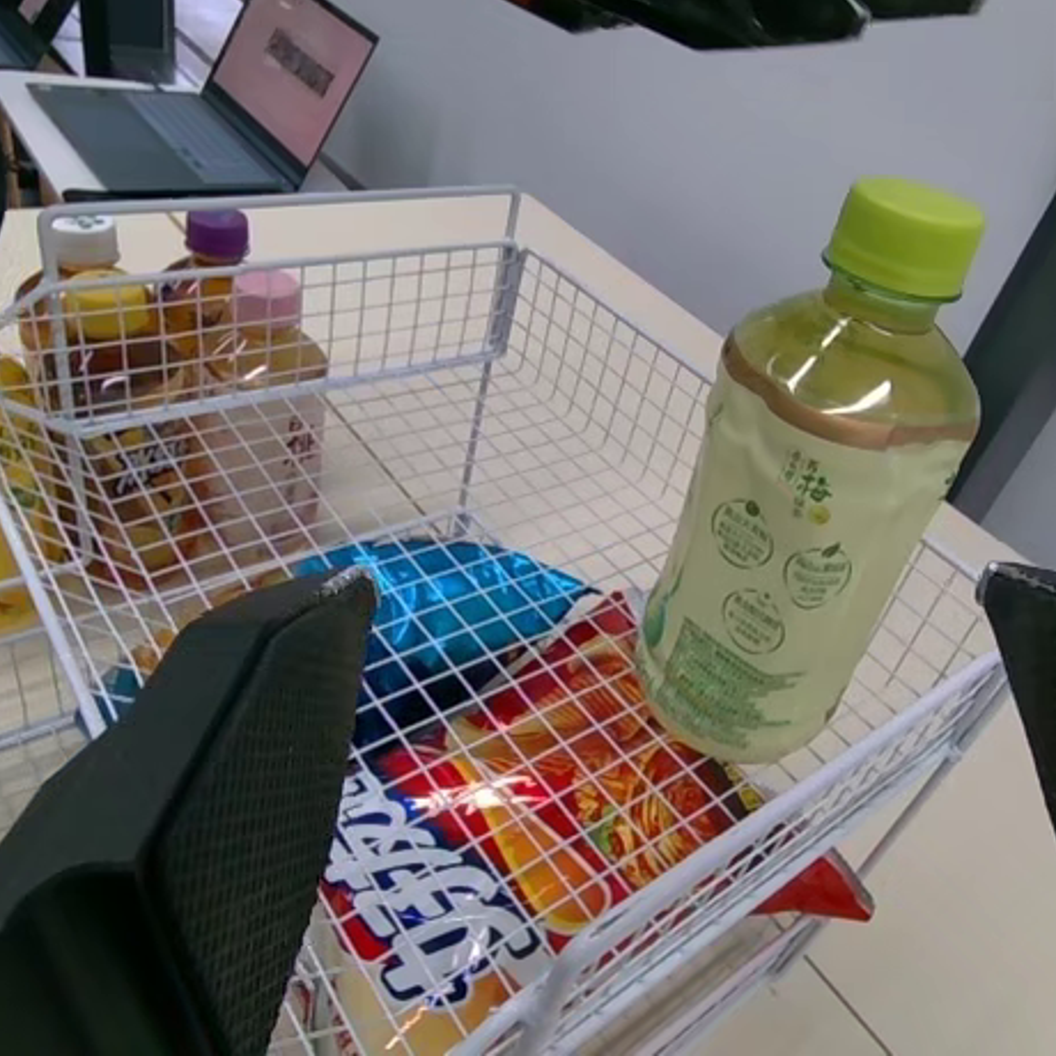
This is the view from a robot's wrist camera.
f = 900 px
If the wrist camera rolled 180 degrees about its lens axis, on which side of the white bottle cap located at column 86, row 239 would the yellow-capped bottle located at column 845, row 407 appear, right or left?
left
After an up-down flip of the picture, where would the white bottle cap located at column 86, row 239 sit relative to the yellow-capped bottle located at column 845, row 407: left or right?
left
